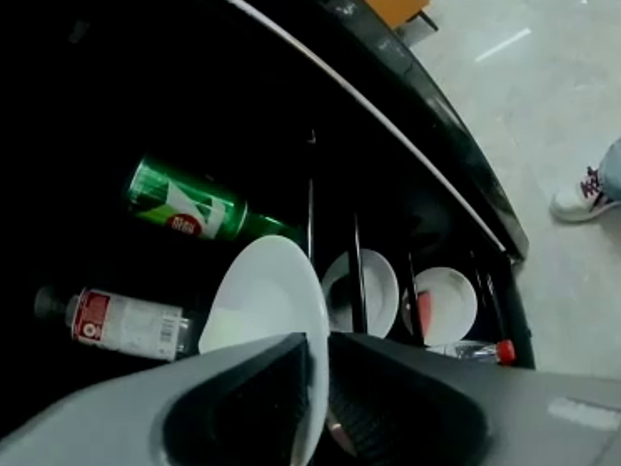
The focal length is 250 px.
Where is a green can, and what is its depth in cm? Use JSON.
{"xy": [167, 197], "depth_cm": 20.6}
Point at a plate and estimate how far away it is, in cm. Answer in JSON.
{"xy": [379, 278], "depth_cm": 33.4}
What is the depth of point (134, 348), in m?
0.21
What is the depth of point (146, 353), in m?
0.22
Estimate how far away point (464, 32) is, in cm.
93.3
